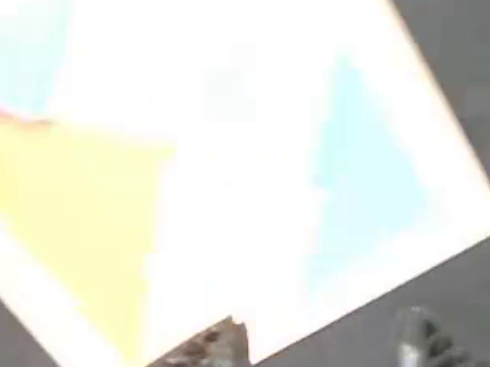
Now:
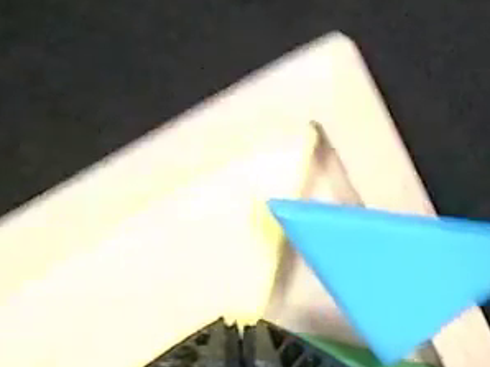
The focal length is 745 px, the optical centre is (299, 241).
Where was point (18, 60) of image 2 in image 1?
out of view
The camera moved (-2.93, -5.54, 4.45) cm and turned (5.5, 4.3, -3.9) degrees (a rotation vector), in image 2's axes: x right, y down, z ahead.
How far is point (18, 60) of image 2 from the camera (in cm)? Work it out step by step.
Same point in image 1: out of view, so can't triangulate
Depth by eye ≈ 12.2 cm
